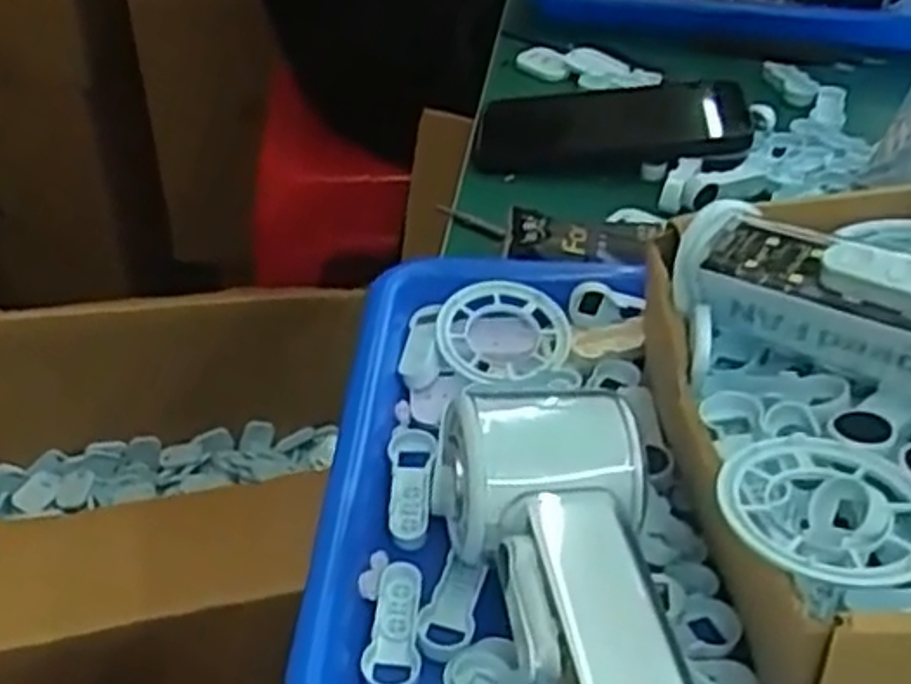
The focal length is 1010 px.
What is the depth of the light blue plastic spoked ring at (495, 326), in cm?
44.5
